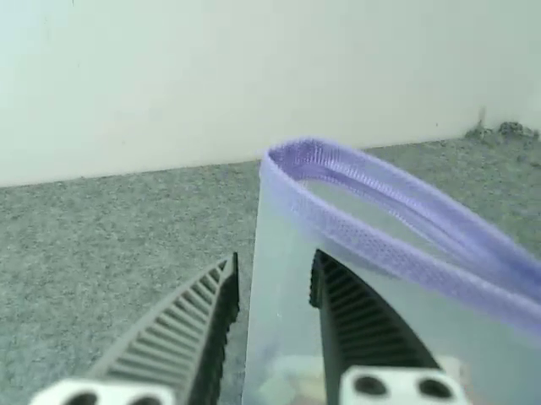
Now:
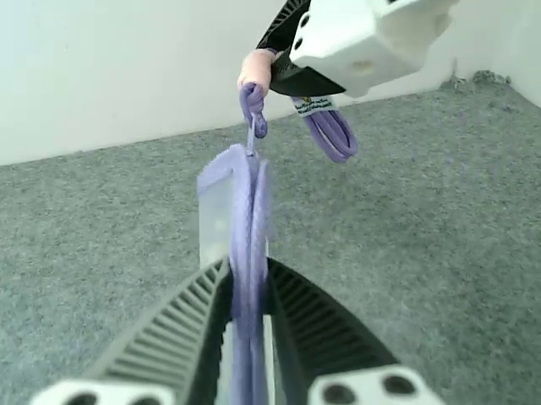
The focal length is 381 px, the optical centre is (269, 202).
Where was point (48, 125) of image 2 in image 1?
[50, 148]
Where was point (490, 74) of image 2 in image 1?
[518, 127]
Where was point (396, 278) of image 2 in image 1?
hidden
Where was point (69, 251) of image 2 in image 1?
[54, 294]
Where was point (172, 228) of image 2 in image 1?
[172, 274]
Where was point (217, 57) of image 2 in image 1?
[237, 91]
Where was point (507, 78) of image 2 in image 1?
[535, 132]
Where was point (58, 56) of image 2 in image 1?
[68, 77]
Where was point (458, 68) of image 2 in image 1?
[485, 118]
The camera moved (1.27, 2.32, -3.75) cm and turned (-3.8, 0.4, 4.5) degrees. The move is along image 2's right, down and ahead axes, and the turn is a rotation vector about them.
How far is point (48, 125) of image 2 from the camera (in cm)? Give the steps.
In image 1: (50, 148)
Lens distortion: small
With the camera's turn undone = (50, 148) rotated by (3.8, -0.4, -4.5) degrees = (40, 140)
Disparity in y = 140 - 125 = 15 px
Pixels from centre = 140 - 202 = -62 px
Depth = (focal length * move down - pixels from centre * move ahead) / disparity = (381 * 2.32 - (-62) * (-3.75)) / 15 = (883.92 - 232.5) / 15 = 651.42 / 15 = 43.4 cm
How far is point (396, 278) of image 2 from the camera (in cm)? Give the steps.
In image 1: hidden, so can't triangulate
Estimated depth ≈ 36.5 cm
